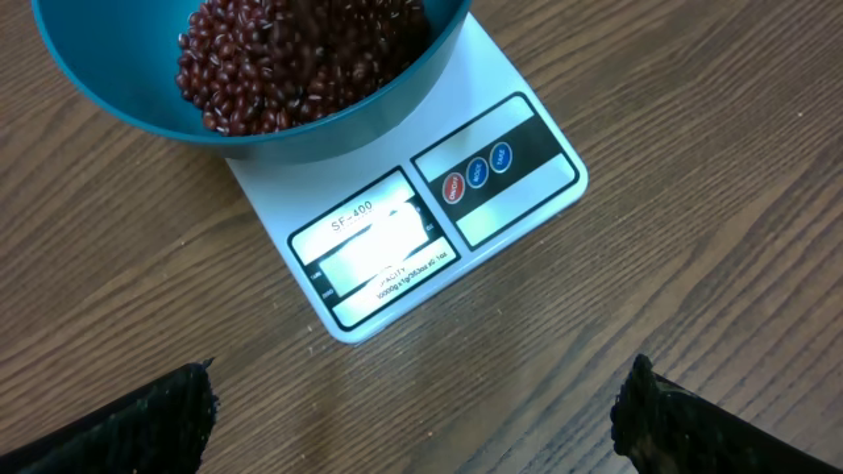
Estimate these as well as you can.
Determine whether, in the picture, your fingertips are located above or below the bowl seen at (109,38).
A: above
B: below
B: below
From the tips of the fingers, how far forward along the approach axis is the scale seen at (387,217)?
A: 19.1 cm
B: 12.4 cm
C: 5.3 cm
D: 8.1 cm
B: 12.4 cm
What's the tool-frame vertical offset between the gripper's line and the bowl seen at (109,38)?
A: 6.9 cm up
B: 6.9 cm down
A: 6.9 cm up
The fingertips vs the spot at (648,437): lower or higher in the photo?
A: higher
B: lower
A: higher
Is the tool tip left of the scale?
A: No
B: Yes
A: No
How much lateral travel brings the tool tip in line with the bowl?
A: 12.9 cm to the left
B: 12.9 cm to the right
A: 12.9 cm to the left
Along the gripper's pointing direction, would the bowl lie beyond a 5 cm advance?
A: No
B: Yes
B: Yes
